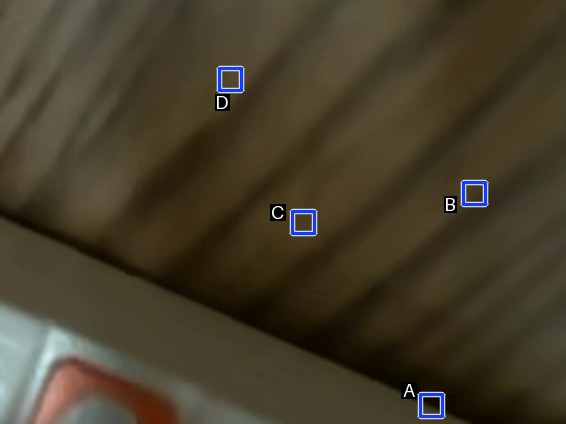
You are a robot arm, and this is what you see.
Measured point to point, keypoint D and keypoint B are 3 centimeters apart.
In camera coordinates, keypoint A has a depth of 12 centimeters.
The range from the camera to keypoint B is 11 centimeters.
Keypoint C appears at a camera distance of 12 centimeters.
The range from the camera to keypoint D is 11 centimeters.
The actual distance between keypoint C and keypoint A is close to 3 centimeters.
